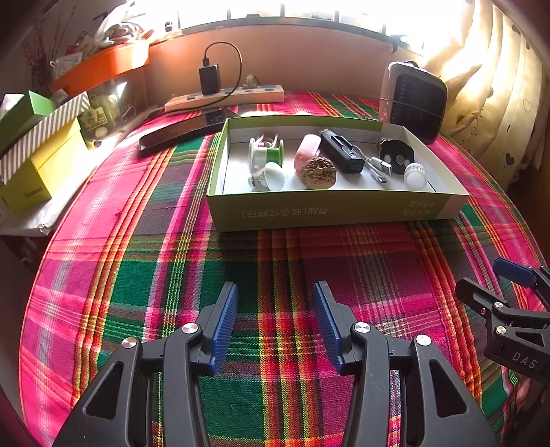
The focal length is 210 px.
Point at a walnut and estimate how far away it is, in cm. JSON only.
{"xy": [318, 174], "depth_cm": 16.7}
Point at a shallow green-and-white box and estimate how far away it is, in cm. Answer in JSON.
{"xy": [358, 199], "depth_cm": 13.8}
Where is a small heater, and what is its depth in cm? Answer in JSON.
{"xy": [413, 97], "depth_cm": 22.2}
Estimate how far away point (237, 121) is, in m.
0.221
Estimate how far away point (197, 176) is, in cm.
20.5
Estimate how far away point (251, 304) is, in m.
0.122
